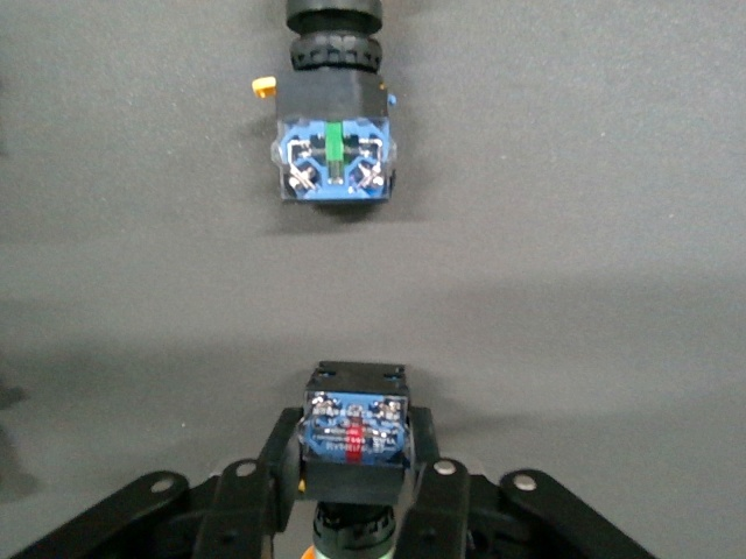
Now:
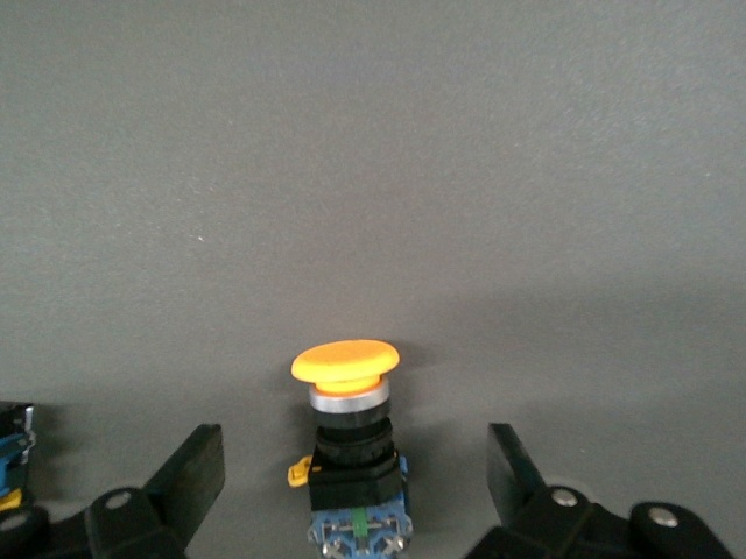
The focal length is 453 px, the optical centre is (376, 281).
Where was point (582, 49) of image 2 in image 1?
out of view
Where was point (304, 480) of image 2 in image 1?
[271, 89]
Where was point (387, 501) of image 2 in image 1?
[369, 118]
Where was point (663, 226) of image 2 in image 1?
out of view
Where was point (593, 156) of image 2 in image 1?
out of view
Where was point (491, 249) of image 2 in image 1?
out of view
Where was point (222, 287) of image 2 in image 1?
out of view
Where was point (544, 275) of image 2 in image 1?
out of view
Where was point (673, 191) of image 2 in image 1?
out of view
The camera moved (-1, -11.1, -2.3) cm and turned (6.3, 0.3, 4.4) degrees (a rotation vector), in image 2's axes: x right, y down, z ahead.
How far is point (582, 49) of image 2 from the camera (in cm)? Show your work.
Match in image 1: out of view, so can't triangulate
Depth ≈ 17.8 cm
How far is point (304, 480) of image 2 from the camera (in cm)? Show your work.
Match in image 1: (271, 89)
Lens distortion: small
Without the rotation = (271, 89) rotated by (-6.3, -0.3, -4.4) degrees = (261, 153)
Disparity in y = 153 - 480 = -327 px
Pixels from centre = 153 - 281 = -128 px
Depth = (focal length * move down - pixels from centre * move ahead) / disparity = (453 * (-11.1) - (-128) * (-2.3)) / (-327) = (-5028.3 - 294.4) / (-327) = -5322.7 / (-327) = 16.3 cm
